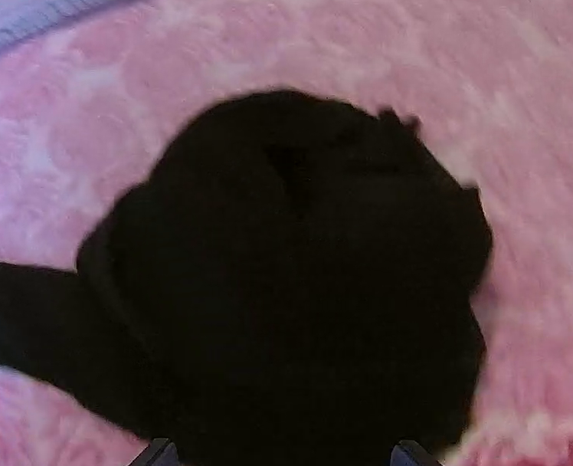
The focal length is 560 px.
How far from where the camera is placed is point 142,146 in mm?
539

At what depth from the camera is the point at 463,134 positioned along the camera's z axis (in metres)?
0.467

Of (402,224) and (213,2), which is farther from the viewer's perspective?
(213,2)

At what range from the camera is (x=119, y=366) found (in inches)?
15.94

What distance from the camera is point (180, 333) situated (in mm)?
411

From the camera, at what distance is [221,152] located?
1.626ft

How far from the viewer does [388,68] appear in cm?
52.7

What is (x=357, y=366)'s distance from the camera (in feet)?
1.227

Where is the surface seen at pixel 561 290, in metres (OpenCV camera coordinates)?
(0.200, 0.036, 0.379)

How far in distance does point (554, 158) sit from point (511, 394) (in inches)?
8.22

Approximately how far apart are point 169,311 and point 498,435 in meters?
0.253

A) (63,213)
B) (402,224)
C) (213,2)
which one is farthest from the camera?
(213,2)

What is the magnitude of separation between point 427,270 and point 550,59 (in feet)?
0.903

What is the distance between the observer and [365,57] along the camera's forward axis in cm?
54.2

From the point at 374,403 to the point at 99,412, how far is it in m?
0.200

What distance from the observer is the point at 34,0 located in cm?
73.4

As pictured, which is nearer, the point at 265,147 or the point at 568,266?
the point at 568,266

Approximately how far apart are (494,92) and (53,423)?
470mm

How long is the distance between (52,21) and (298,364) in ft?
2.025

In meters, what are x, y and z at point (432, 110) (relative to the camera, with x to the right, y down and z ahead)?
(0.128, -0.111, 0.488)

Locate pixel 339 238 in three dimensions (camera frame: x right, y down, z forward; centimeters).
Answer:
(4.0, 0.4, 42.7)

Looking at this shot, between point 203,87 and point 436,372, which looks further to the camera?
point 203,87

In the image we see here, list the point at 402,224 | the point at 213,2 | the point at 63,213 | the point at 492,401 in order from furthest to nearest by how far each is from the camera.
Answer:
the point at 213,2 > the point at 63,213 > the point at 402,224 > the point at 492,401
